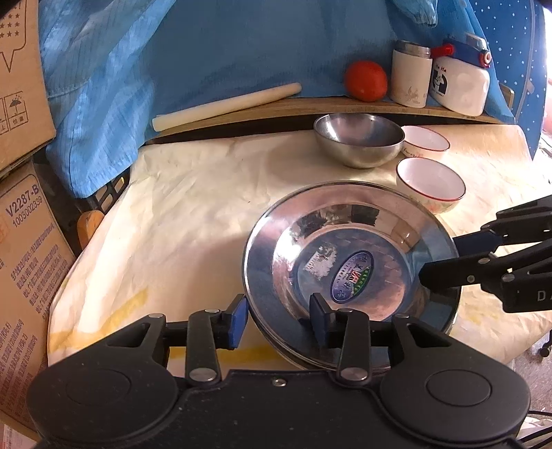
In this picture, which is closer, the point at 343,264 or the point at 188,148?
the point at 343,264

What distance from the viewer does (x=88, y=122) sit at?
7.80 inches

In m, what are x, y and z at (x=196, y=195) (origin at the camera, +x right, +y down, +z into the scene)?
(-0.106, -0.053, 0.316)

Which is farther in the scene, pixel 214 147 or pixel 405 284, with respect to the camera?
pixel 214 147

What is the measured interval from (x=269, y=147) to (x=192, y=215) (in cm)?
17.0

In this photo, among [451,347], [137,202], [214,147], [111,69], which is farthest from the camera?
[214,147]

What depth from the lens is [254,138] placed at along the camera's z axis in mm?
387

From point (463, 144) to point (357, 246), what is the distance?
370 millimetres

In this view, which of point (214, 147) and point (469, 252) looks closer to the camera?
point (469, 252)

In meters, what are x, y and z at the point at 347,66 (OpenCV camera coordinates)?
(0.112, -0.278, 0.342)

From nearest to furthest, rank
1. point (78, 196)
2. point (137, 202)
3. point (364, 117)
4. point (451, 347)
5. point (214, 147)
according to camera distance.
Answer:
point (451, 347), point (78, 196), point (137, 202), point (364, 117), point (214, 147)

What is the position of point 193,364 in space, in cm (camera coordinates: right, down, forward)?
(-2.4, 3.6, 6.3)

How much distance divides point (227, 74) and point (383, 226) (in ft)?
1.093

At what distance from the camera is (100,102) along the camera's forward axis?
0.198m

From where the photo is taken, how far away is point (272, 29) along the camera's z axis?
11.87 inches

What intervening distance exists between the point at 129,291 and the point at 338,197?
0.200m

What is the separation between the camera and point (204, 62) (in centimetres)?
31.4

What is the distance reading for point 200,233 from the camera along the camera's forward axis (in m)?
0.257

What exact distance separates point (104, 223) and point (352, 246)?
26.0 cm

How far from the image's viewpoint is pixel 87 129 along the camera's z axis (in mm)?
202

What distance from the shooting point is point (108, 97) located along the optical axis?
0.208m

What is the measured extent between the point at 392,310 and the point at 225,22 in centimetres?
42.0

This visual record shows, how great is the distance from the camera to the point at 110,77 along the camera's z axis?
190mm
